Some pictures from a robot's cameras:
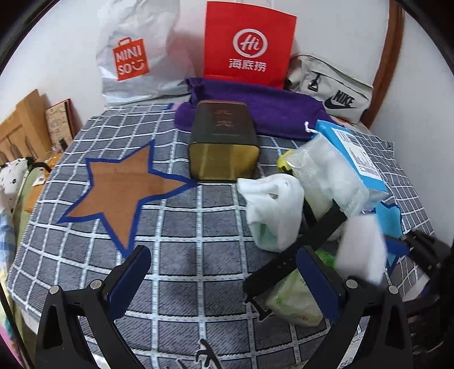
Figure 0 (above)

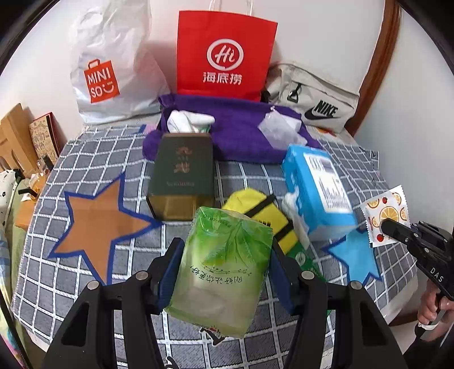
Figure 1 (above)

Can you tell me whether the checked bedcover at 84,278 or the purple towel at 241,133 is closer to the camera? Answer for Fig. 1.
The checked bedcover.
